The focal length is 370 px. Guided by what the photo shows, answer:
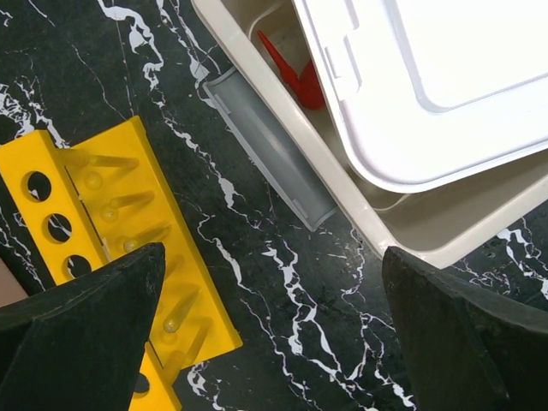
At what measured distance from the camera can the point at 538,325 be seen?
2.71 inches

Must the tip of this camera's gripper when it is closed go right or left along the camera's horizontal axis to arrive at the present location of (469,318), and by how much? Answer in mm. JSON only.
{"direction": "right", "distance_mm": 45}

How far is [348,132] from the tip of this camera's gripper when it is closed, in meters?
0.07

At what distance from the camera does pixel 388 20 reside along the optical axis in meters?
0.17

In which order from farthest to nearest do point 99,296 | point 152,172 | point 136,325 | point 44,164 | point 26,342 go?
point 152,172, point 44,164, point 136,325, point 99,296, point 26,342

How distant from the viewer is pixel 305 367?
1.180 ft

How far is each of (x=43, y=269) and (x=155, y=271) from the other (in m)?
0.28

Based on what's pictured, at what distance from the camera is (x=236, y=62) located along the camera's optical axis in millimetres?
183

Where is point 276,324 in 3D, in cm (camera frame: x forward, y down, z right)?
(35.6, 11.5, 0.2)

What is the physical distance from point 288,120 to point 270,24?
172 millimetres

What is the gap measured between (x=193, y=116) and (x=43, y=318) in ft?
0.92

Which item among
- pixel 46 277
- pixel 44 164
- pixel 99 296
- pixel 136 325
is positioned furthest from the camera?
pixel 46 277

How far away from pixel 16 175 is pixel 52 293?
20.5 cm

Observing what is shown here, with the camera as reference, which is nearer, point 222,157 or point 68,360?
point 68,360

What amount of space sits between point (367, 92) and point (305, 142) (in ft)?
0.12

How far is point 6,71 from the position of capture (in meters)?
0.34

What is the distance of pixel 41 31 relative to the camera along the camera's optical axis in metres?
0.33

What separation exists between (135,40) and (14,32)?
0.11 m

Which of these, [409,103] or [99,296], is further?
[409,103]

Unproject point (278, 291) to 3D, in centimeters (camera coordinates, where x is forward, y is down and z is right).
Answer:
(35.2, 8.2, 0.5)

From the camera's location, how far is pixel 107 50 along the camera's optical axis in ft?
1.09

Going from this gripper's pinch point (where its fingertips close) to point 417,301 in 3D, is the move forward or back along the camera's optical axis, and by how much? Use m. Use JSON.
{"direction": "back", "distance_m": 0.037}

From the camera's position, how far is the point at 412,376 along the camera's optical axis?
4.63 inches

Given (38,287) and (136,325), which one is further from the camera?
(38,287)

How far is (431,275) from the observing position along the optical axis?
0.11 metres

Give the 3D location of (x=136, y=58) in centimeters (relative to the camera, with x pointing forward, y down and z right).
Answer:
(33.1, -13.1, -12.2)

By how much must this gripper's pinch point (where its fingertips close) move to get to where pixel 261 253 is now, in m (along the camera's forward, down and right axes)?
(0.199, 0.026, -0.011)
